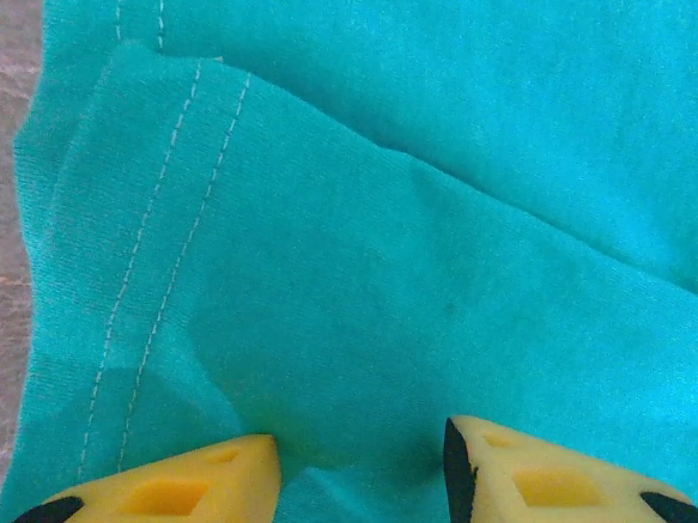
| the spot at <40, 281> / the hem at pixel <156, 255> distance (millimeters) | 19 |
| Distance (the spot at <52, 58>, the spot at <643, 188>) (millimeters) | 111 |
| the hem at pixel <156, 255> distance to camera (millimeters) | 80 |
